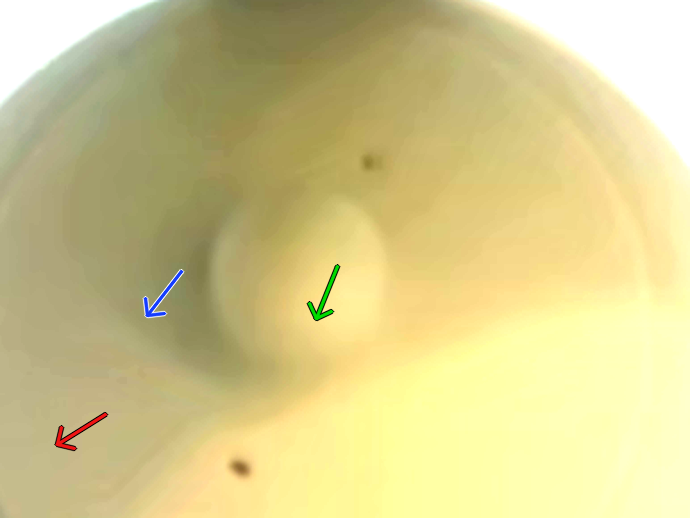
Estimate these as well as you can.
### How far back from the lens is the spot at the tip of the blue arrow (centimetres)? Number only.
9.2

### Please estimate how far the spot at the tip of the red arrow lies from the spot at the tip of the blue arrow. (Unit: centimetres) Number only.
1.3

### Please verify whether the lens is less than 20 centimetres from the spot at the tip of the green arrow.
Yep

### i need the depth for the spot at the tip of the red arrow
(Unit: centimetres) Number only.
9.1

